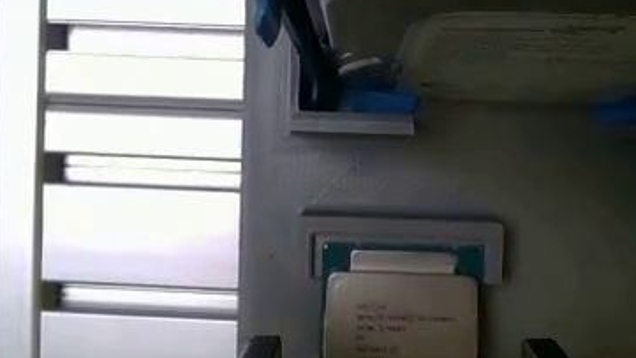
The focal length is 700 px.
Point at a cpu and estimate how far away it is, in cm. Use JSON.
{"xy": [397, 337], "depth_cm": 18.6}
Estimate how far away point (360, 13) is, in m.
0.08
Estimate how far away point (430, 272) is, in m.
0.19
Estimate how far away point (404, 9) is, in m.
0.08
